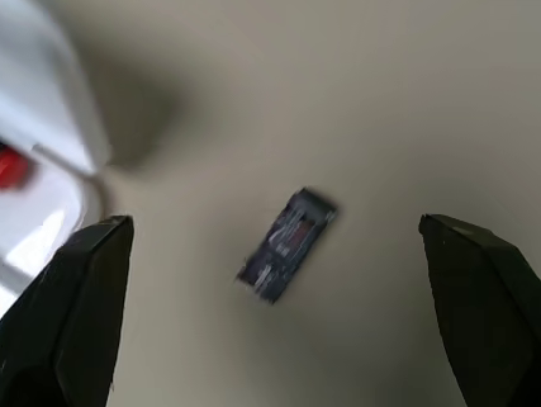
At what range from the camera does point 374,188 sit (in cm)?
19.7

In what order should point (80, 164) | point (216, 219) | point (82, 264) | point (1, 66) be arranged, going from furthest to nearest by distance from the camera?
point (216, 219)
point (80, 164)
point (1, 66)
point (82, 264)

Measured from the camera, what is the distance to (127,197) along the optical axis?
0.197m

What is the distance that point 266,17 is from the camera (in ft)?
0.669

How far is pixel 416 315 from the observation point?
0.195 metres

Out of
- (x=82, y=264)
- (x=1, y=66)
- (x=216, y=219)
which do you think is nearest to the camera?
(x=82, y=264)

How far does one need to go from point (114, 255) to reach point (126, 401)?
10.6cm

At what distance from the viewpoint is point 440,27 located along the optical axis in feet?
0.671

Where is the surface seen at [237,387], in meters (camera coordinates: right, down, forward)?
(-0.013, 0.069, 0.187)

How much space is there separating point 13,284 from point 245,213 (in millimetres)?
93

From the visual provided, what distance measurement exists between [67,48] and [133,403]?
0.437 ft

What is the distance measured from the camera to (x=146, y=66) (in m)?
0.203

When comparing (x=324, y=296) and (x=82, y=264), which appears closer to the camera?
(x=82, y=264)

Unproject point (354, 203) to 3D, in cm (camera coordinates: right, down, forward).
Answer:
(3.2, 0.0, 19.7)

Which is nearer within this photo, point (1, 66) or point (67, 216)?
point (1, 66)

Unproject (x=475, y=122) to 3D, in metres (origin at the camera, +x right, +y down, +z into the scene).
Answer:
(0.080, -0.032, 0.201)

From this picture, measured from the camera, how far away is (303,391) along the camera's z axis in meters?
0.188

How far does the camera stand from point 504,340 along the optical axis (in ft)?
0.288

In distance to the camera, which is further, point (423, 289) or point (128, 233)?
point (423, 289)

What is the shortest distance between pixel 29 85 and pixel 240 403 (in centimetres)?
13.4

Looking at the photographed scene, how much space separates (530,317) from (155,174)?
14.8cm

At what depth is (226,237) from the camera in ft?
0.640

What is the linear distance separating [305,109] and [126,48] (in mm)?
79
